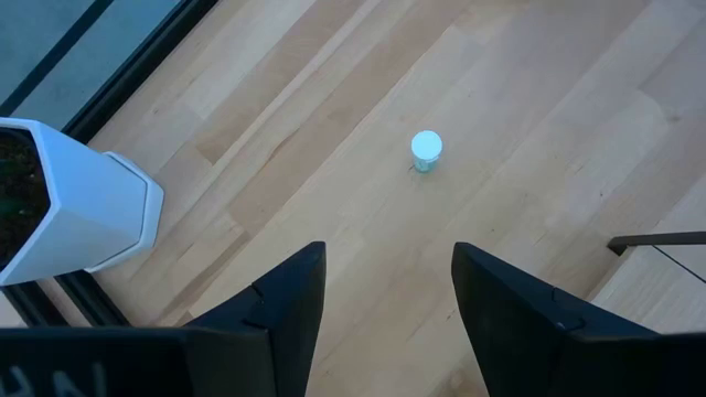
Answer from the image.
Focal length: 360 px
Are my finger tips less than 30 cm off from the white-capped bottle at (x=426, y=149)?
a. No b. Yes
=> b.
